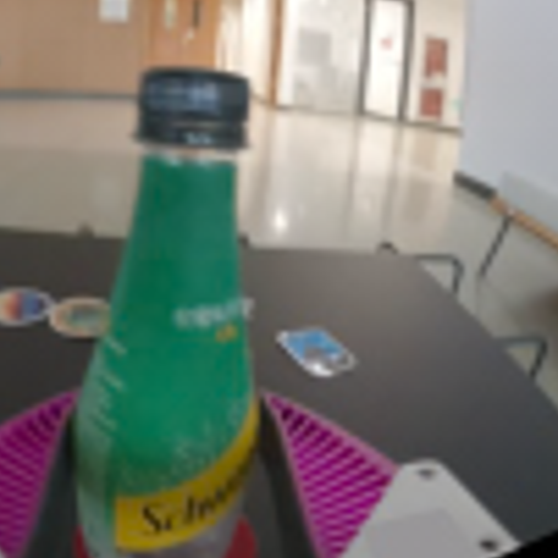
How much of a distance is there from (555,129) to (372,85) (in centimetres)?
425.8

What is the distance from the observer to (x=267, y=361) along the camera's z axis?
0.381 m

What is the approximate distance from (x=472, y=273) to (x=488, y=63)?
1.841 meters

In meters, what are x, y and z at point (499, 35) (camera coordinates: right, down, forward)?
(1.566, -1.498, 2.664)

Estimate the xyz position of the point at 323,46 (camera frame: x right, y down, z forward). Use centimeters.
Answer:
(70.2, -301.8, 590.0)

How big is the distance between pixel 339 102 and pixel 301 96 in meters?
0.535

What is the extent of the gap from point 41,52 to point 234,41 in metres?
2.693

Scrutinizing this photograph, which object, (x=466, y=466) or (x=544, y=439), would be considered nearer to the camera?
(x=466, y=466)

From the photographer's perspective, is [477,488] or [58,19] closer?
[477,488]

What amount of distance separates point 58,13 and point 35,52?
0.632 meters

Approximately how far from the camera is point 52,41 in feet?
17.867

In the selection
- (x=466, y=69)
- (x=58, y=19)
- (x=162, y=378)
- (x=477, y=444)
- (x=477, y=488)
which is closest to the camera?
(x=162, y=378)

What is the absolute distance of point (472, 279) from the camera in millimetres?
1807

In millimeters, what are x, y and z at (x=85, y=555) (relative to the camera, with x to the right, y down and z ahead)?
(-81, 134, 187)

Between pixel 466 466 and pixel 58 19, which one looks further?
pixel 58 19

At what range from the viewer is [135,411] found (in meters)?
0.121

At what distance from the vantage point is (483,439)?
318mm

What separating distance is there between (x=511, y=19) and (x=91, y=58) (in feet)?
17.483

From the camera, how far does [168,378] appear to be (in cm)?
12.0

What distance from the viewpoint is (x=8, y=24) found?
17.049 feet

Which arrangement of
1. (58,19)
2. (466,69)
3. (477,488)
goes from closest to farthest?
1. (477,488)
2. (466,69)
3. (58,19)

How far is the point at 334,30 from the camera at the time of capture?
584.0 cm

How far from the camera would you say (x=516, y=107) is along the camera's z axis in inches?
102.59
